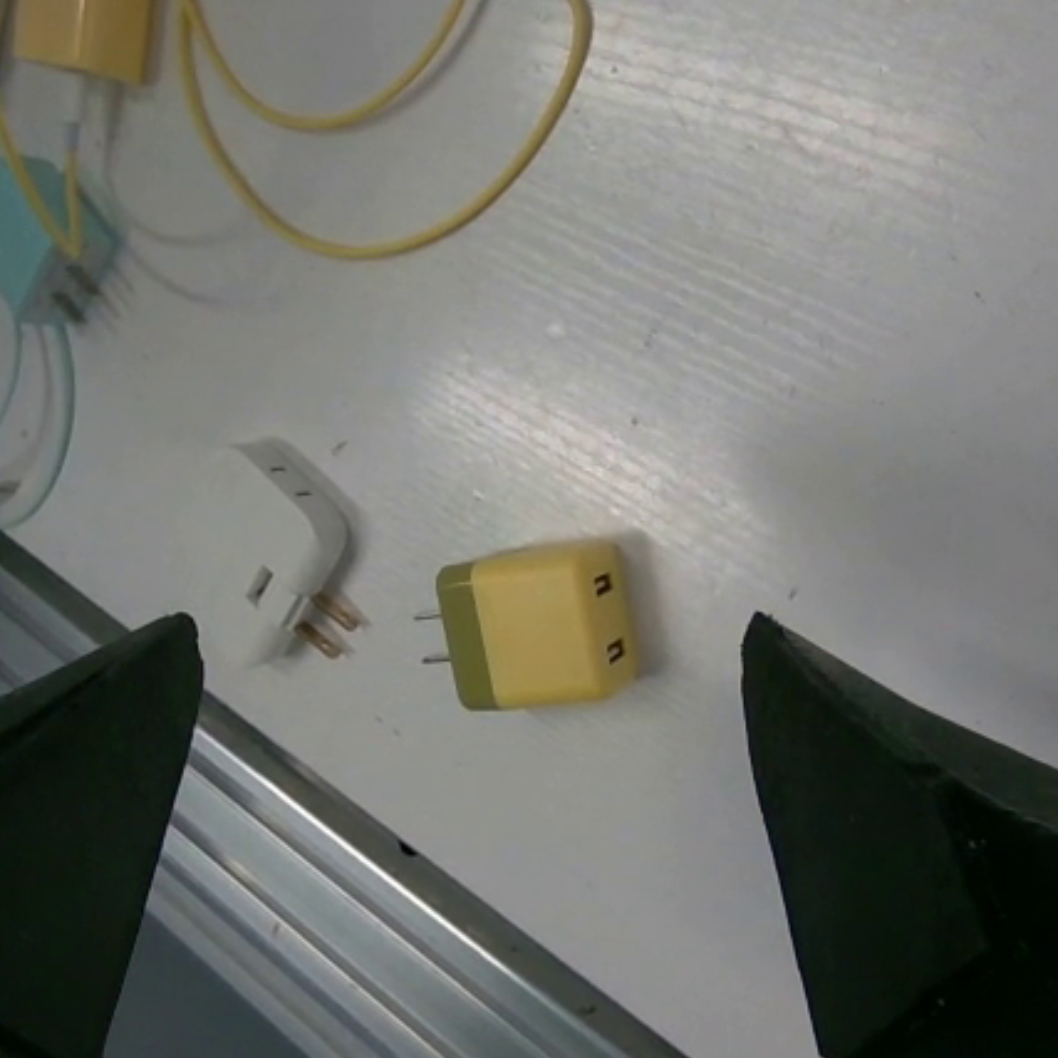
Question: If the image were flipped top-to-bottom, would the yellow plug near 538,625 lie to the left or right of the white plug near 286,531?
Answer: right

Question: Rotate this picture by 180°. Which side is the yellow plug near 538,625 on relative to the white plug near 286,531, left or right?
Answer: left

